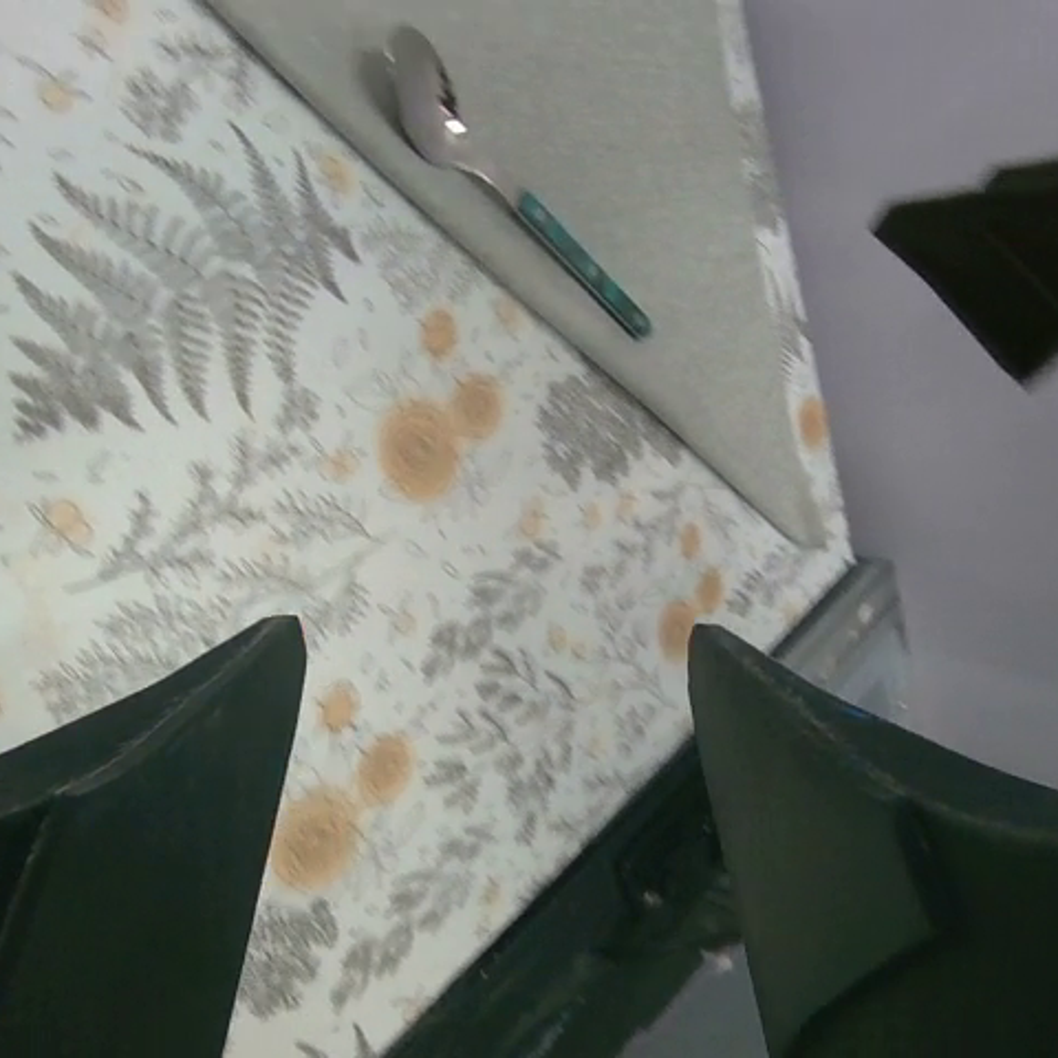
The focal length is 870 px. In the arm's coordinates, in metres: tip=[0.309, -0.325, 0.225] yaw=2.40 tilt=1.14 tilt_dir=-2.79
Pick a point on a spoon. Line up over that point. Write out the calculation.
Spoon: pixel (433, 122)
Where the gripper would land: (83, 613)
Gap right in the image ≈ 0.132 m
Gap up in the image ≈ 0.214 m
Image right, in the arm's axes = (cos(yaw), sin(yaw)) = (cos(2.40), sin(2.40)) = (-0.737, 0.675)
Image up, in the arm's axes = (-sin(yaw), cos(yaw)) = (-0.675, -0.737)
Move = gap right × image right + gap up × image up = 0.132 × (-0.737, 0.675) + 0.214 × (-0.675, -0.737) = (-0.242, -0.069) m
Goal = tip + move = (0.309, -0.325) + (-0.242, -0.069) = (0.067, -0.394) m
Distance to move = √((-0.242)² + (-0.069)²) = 0.252 m
Lined up to begin with (within 0.02 m)? 0.252 ≥ 0.02, so no
